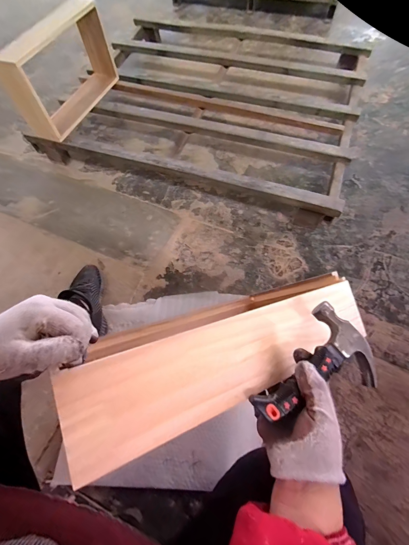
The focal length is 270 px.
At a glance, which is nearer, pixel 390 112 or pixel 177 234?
pixel 177 234

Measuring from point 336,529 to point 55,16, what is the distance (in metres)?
1.380

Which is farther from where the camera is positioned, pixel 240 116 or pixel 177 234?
pixel 240 116

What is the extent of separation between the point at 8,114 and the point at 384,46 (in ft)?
6.140

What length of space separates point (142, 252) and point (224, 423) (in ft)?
1.890

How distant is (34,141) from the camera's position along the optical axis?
102.5cm

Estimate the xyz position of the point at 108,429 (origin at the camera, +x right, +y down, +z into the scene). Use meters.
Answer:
(-0.088, 0.145, 0.250)

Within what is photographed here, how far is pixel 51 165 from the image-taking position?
1.134 meters

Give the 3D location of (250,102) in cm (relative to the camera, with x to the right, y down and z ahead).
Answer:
(18.8, -69.0, 110.2)

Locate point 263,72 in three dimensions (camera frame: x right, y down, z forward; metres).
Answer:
(0.275, -0.925, 1.257)

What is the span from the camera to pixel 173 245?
3.071ft

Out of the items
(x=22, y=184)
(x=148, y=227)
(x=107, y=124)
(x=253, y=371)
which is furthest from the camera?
(x=107, y=124)

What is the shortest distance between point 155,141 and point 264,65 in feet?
2.009

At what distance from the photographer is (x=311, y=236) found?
924mm

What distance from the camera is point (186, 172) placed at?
914 millimetres

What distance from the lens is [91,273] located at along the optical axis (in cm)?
83.2

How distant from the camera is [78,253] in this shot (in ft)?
3.026

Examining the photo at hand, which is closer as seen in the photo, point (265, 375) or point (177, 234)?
point (265, 375)

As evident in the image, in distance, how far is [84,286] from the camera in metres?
0.780

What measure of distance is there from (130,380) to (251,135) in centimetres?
96.5

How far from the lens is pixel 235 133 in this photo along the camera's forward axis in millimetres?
1004

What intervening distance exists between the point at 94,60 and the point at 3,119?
1.694ft

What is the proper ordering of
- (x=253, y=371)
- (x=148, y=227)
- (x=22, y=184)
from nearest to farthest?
1. (x=253, y=371)
2. (x=148, y=227)
3. (x=22, y=184)
